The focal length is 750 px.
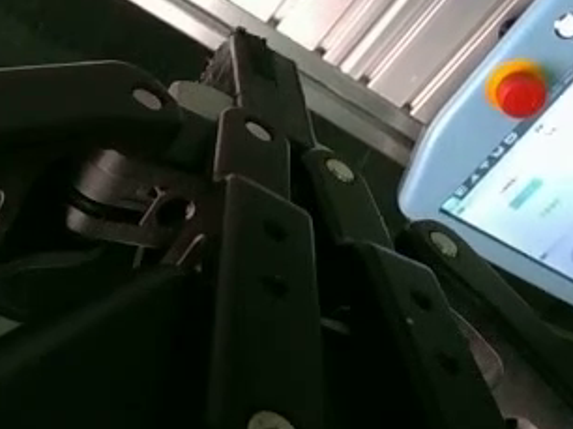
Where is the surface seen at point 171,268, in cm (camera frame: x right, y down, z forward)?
(-1.5, 0.7, 9.3)

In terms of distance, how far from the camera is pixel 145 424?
0.072 meters

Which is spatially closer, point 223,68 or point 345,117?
point 223,68

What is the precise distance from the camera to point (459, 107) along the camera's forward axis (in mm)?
505

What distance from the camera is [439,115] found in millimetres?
514

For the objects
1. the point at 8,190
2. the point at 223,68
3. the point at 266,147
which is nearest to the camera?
the point at 8,190

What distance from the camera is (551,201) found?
1.843ft

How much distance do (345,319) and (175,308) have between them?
29 mm

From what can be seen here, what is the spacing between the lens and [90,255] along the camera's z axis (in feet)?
0.362

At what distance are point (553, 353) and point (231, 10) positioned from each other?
41.4cm

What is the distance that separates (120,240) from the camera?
11.3cm

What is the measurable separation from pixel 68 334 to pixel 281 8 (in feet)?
1.471

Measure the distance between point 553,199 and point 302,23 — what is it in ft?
0.731

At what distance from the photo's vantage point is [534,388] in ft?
0.378

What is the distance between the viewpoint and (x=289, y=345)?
3.27 inches

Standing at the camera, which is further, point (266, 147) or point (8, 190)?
point (266, 147)

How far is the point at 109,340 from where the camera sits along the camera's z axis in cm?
7.8

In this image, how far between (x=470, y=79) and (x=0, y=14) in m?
1.102

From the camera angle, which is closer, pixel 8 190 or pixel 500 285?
pixel 8 190

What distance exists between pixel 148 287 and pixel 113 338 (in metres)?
0.011

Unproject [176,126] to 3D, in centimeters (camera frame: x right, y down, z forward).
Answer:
(-1.7, -1.4, 11.6)

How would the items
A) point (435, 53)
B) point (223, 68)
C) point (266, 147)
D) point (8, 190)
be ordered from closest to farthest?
point (8, 190), point (266, 147), point (223, 68), point (435, 53)

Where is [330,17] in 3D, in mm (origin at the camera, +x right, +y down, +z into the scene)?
(30, -134, 502)
